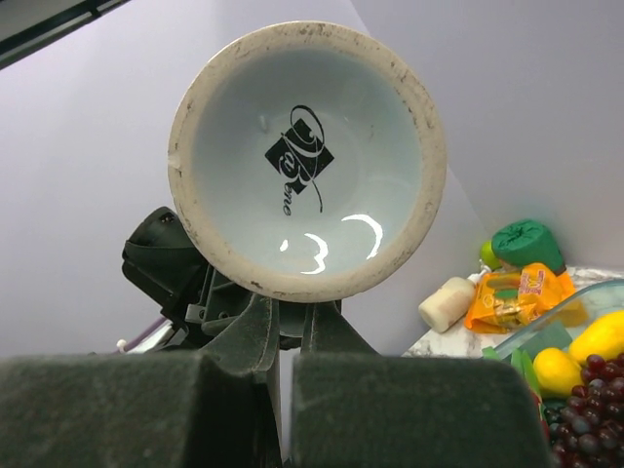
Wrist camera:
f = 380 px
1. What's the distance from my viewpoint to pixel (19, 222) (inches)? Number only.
27
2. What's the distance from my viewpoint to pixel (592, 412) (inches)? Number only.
18
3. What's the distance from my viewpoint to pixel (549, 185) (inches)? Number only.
29
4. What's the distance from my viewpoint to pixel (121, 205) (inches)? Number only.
29
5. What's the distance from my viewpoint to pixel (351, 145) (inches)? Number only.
4
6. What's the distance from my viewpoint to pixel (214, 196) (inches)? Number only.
4
